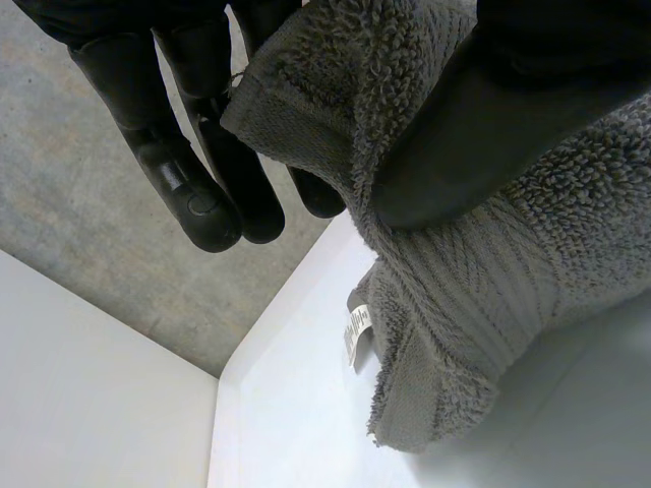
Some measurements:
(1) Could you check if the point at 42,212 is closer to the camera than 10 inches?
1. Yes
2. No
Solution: 2
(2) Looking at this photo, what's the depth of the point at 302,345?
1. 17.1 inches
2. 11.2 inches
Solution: 1
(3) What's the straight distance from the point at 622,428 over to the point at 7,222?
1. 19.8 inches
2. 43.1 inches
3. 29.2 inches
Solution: 3
